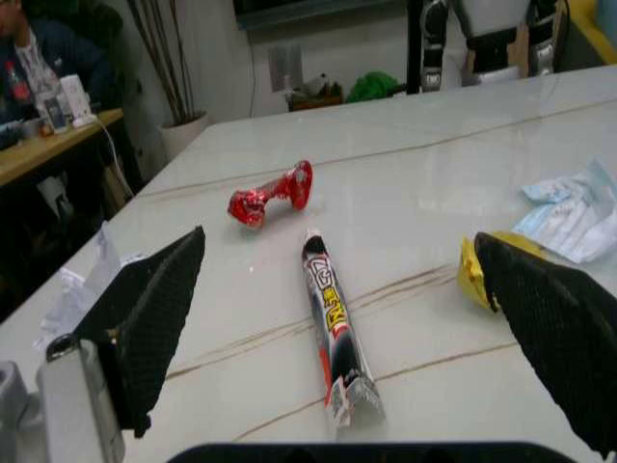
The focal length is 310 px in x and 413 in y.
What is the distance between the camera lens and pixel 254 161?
0.660 m

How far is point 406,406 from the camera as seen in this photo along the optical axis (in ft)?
0.774

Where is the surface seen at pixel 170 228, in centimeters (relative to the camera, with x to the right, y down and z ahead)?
(-21.8, -0.3, 50.0)

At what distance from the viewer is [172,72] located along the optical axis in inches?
90.70

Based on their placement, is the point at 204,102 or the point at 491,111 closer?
the point at 491,111

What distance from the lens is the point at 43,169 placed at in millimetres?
1174

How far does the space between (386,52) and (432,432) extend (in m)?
2.385

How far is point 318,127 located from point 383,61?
71.26 inches

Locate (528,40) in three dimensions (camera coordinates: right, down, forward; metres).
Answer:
(0.646, -0.410, 0.895)

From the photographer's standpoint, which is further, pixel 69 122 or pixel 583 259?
pixel 69 122

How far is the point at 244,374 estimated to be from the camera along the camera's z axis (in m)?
0.280

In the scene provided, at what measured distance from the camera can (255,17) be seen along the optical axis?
2187 millimetres

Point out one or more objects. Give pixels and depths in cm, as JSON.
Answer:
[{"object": "red wrapper", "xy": [271, 194], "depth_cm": 44.7}, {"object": "black-red-yellow stick pack", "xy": [333, 322], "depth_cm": 26.9}]

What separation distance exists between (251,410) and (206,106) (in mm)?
2612

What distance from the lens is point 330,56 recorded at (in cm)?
233.4

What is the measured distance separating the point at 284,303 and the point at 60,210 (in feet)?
7.131

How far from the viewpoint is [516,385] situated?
0.766 feet

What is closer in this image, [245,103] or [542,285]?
[542,285]
